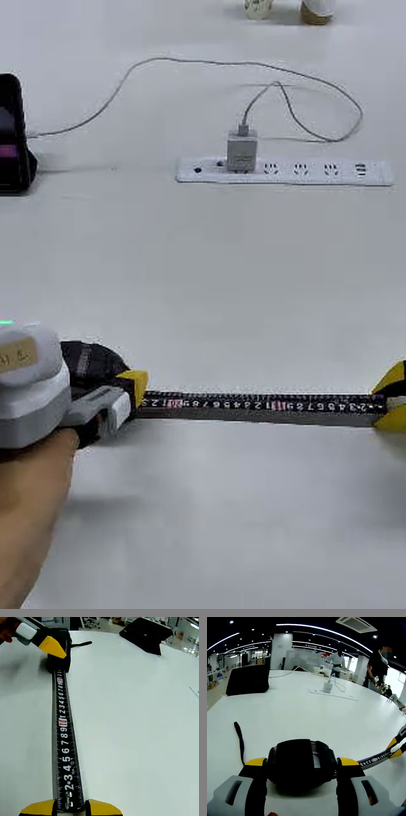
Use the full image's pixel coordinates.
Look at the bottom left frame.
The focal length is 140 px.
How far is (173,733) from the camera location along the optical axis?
0.690ft

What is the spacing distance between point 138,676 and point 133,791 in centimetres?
25.1

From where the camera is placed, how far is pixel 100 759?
0.520 feet

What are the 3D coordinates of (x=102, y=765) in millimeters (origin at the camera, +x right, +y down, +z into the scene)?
(5, 55, 153)

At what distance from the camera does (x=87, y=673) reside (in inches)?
11.28

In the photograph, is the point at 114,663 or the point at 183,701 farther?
the point at 114,663

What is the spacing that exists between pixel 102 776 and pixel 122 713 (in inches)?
4.13

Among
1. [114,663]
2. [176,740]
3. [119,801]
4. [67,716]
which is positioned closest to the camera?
[119,801]

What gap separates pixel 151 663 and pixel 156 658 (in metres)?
0.076

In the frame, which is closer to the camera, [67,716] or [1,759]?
[1,759]

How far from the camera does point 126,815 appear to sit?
0.119 metres

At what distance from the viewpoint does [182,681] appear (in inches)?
14.45

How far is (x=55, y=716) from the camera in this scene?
0.580ft

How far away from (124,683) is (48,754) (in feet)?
0.666

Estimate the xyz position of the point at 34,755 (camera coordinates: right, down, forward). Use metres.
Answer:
(-0.073, 0.043, 0.146)

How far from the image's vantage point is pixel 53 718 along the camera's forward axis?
18.1 centimetres

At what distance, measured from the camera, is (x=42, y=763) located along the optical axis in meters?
0.141
